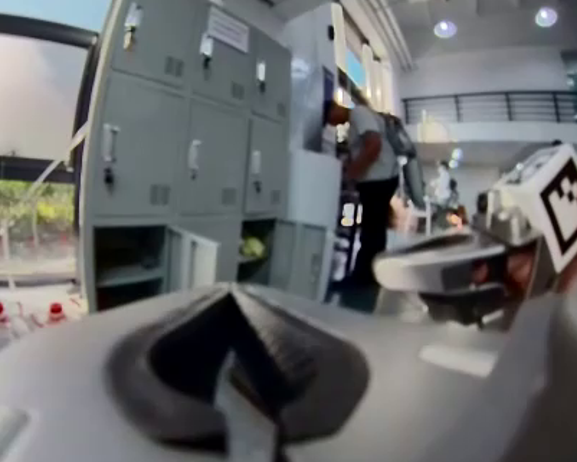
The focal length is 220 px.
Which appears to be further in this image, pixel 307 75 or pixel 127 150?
pixel 307 75

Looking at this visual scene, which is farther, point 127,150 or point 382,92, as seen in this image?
point 382,92

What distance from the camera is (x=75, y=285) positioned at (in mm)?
872

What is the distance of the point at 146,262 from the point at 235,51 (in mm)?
937

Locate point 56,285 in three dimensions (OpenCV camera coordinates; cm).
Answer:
(-124.1, 40.6, 79.8)

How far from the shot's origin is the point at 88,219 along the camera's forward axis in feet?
1.44

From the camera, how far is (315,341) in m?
0.07

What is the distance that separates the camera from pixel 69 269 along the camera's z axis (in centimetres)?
93.6

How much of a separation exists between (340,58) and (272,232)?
3.31 metres

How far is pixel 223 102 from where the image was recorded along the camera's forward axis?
694 millimetres

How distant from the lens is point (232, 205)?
2.788ft

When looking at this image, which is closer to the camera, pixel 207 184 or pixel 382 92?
pixel 207 184

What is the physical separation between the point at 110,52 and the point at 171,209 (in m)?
0.54

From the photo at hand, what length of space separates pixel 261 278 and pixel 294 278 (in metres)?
0.21

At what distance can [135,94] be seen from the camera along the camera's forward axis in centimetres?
43.9

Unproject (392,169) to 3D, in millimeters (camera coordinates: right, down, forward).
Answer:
(761, -411, 1518)

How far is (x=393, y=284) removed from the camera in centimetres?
18.4

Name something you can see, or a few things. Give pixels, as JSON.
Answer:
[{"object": "window", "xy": [10, 112]}]
